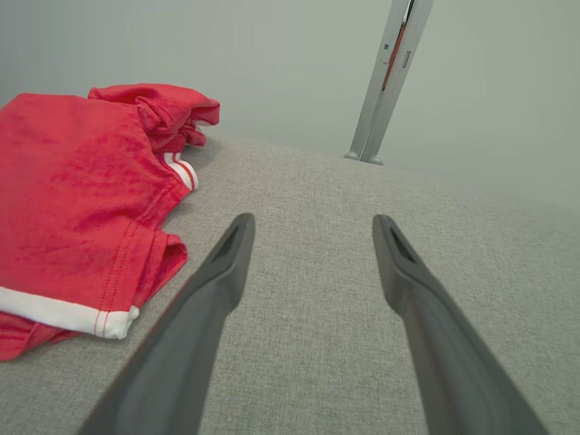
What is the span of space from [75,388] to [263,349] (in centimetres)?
10.8

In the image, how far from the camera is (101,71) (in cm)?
71.5

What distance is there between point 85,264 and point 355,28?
654mm

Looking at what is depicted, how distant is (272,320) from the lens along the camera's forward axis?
0.696ft

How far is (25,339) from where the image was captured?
178 mm

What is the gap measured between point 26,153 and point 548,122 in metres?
0.967

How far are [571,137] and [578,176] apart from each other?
134 millimetres

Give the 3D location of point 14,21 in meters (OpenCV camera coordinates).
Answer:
(-0.637, -0.453, 0.655)

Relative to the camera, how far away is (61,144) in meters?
0.228

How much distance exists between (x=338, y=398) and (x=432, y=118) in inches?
27.76

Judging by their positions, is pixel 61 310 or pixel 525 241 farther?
pixel 525 241

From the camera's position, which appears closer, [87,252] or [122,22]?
[87,252]

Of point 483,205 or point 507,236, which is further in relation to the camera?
point 483,205

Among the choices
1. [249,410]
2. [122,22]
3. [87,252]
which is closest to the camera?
[249,410]

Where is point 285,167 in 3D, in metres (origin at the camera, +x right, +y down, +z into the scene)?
(-0.005, -0.066, 0.384)

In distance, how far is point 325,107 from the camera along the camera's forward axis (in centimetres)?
71.0

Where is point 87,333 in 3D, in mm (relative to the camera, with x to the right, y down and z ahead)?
(-128, 74, 191)

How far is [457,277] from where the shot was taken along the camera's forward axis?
0.264m

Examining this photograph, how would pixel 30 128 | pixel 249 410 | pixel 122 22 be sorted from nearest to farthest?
pixel 249 410, pixel 30 128, pixel 122 22

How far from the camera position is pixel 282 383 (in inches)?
7.22

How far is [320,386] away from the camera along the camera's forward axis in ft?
0.608

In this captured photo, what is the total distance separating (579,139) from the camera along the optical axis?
2.257 feet

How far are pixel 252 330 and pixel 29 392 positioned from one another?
128mm
